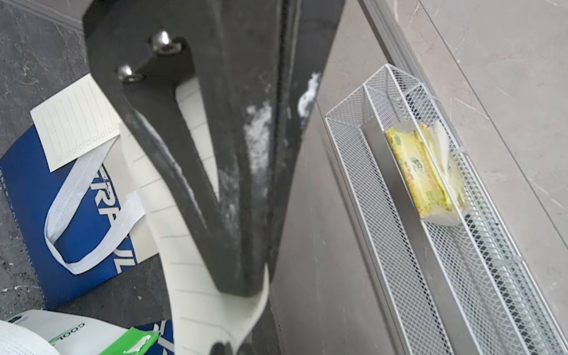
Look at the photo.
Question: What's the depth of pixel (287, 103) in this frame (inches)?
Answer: 3.4 in

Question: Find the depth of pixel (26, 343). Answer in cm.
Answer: 22.5 cm

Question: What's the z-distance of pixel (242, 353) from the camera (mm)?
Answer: 85 mm

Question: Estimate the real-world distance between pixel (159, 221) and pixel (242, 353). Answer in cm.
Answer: 4.7 cm

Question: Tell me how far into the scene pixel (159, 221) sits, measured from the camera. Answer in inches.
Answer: 4.4 in

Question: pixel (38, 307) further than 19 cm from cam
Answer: yes

